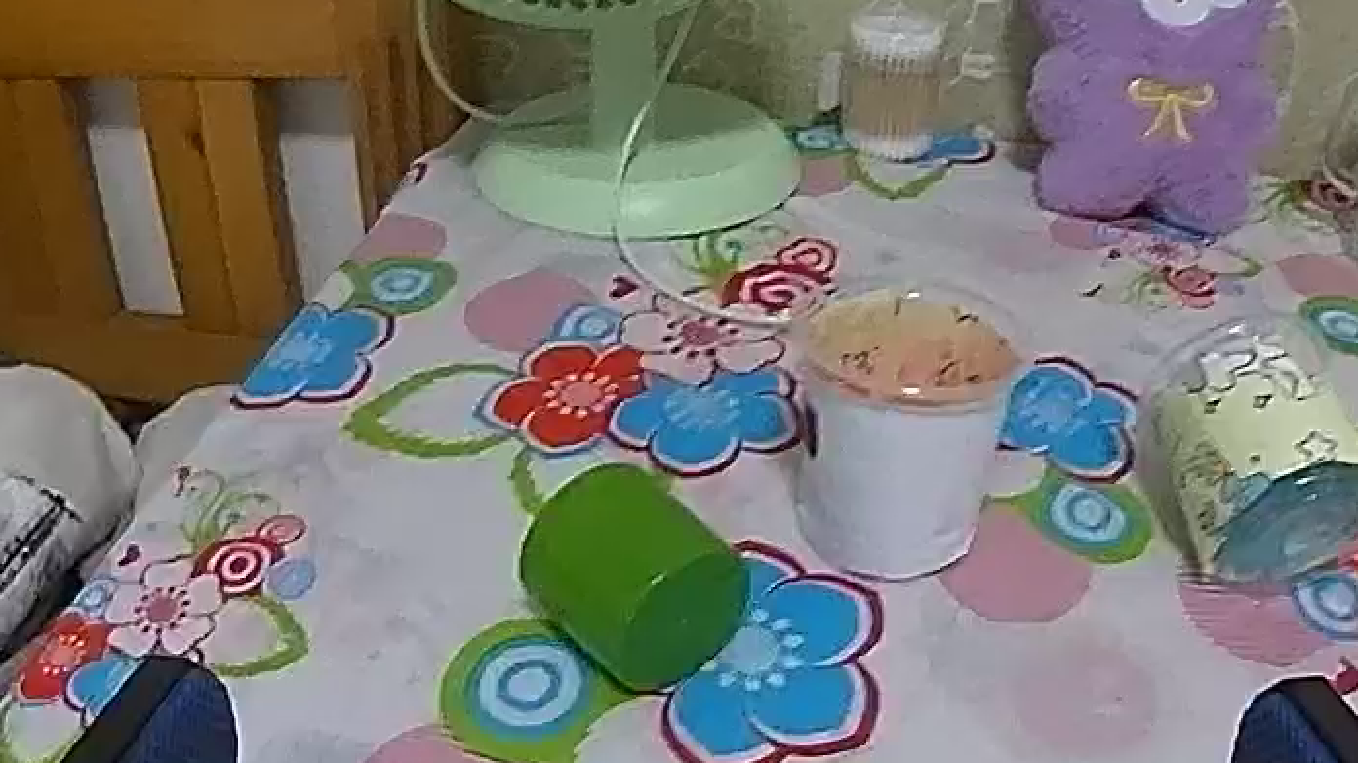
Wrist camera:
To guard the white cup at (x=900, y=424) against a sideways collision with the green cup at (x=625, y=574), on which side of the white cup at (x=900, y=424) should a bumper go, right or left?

Left.

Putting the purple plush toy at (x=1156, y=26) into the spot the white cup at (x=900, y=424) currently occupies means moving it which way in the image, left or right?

Left.

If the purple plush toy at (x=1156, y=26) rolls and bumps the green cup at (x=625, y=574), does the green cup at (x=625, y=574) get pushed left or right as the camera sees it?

Left.

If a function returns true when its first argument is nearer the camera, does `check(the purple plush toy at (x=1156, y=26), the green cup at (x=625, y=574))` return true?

No.

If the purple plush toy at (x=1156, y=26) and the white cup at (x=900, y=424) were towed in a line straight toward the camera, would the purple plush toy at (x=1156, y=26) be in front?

No.

